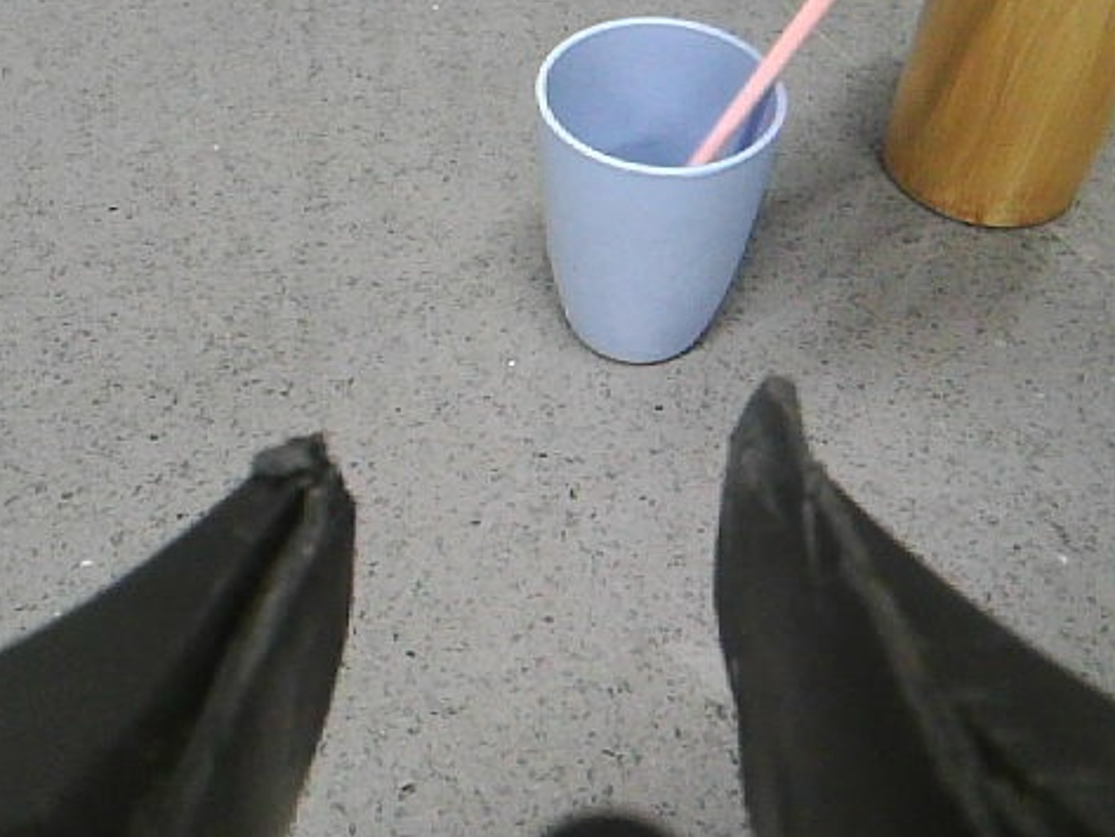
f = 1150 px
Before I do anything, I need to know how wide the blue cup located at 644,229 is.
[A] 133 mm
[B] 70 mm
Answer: [B]
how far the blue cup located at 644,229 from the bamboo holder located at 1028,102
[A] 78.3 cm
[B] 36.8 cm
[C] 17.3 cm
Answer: [C]
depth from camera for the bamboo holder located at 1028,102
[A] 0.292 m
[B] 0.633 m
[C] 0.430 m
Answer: [C]
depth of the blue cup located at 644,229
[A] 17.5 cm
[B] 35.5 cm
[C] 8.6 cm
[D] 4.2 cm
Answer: [B]
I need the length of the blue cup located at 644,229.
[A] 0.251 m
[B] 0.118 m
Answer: [B]
